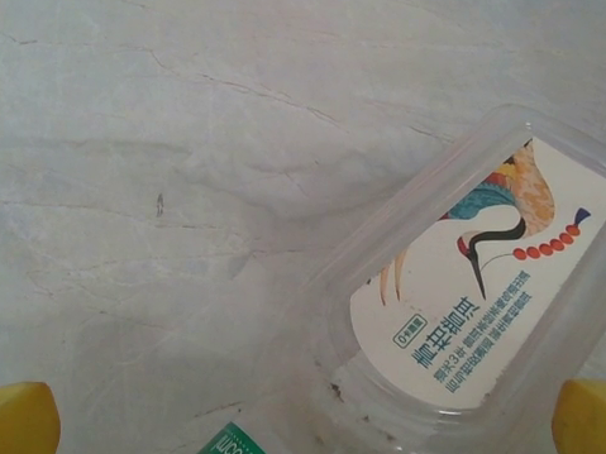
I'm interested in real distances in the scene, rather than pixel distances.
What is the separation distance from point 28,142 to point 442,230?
0.589ft

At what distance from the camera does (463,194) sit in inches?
4.75

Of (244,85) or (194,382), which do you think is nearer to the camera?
(194,382)

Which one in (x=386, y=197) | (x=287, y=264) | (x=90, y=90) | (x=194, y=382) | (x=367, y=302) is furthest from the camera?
(x=90, y=90)

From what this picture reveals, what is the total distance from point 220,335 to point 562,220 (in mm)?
103

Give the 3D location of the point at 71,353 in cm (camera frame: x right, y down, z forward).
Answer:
(-7.2, 3.9, 15.3)

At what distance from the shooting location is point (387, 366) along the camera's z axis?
0.315 feet

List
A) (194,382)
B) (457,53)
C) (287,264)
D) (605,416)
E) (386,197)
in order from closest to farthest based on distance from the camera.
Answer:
(605,416) < (194,382) < (287,264) < (386,197) < (457,53)

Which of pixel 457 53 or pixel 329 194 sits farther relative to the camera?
pixel 457 53

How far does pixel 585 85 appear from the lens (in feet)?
0.806

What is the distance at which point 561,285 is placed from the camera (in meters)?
0.106

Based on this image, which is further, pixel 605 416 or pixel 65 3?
pixel 65 3

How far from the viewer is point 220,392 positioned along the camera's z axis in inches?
5.80

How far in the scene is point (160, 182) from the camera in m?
0.197

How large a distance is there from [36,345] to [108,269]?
3.3 centimetres

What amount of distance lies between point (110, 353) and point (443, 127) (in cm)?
16.3

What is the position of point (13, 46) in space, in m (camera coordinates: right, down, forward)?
(-0.148, -0.093, 0.250)

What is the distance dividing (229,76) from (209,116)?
30mm

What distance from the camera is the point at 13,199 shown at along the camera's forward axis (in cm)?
19.0

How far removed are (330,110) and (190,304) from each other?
11.1 cm

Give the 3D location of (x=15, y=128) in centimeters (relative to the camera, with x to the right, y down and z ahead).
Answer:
(-12.5, -4.3, 21.3)

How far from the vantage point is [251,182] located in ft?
0.651

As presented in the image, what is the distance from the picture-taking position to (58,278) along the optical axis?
0.169 meters
